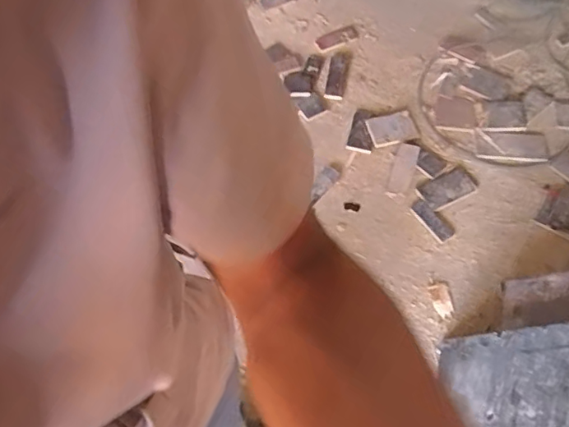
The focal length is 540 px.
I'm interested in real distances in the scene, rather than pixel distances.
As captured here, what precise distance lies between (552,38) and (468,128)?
0.575 meters

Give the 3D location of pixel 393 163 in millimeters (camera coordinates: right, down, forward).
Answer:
(374, -171, 1844)

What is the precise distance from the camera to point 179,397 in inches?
19.03

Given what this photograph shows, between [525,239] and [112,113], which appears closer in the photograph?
[112,113]

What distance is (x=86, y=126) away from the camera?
0.611 feet

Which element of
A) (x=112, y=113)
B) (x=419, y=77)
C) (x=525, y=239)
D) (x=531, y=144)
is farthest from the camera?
(x=419, y=77)

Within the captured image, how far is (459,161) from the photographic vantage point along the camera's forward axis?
1824 mm

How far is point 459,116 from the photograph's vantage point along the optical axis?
1.922 meters

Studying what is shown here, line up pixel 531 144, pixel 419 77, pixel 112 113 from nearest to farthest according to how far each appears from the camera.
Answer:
pixel 112 113, pixel 531 144, pixel 419 77

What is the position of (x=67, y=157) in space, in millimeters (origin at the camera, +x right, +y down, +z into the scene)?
(-78, -20, 192)

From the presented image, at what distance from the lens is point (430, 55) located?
6.823 feet

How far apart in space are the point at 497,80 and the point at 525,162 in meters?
0.403

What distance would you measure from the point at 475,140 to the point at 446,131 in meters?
0.102

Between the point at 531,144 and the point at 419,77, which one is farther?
the point at 419,77

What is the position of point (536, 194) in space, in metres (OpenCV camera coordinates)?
(0.822, -0.063, 1.751)

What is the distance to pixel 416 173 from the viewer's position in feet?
5.933

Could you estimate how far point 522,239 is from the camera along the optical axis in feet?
5.370

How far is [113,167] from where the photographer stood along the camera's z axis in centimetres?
19.6

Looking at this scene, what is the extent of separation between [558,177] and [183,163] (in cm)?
184.3

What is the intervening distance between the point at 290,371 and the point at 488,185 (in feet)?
5.643

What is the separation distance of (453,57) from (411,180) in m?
0.589

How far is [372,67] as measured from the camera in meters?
2.082

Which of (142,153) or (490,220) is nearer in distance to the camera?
(142,153)
